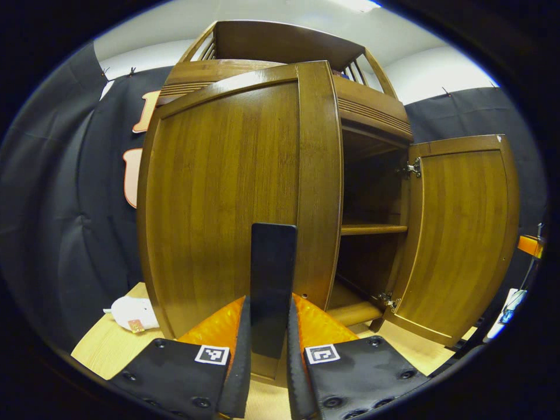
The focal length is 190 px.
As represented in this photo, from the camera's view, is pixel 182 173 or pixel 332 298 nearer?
pixel 182 173

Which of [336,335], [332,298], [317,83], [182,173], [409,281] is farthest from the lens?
[332,298]

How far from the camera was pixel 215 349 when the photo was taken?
0.198 feet

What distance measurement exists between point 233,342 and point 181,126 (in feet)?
0.870

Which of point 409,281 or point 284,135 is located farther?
point 409,281

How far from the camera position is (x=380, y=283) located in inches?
17.26

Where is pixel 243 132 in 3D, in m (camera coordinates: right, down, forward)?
(-0.036, -0.092, 0.175)

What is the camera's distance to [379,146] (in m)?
0.396

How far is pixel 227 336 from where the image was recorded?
0.251 ft

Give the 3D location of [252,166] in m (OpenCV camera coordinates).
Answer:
(-0.026, -0.047, 0.172)

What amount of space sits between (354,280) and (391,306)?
0.655 ft

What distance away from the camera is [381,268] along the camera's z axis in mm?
446

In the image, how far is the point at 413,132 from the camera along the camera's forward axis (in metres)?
0.346

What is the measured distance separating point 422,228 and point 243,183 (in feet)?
1.257

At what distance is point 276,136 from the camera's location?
16.4 cm

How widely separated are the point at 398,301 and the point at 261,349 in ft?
1.359

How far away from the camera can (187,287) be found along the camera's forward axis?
204mm

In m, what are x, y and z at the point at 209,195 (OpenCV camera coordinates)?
(-0.075, -0.017, 0.187)

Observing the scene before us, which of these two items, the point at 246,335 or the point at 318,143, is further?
the point at 318,143

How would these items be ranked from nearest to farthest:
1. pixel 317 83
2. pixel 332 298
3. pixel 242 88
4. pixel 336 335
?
1. pixel 336 335
2. pixel 317 83
3. pixel 242 88
4. pixel 332 298

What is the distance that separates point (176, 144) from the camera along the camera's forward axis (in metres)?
0.204

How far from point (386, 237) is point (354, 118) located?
0.344 m

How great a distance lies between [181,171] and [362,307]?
571 mm
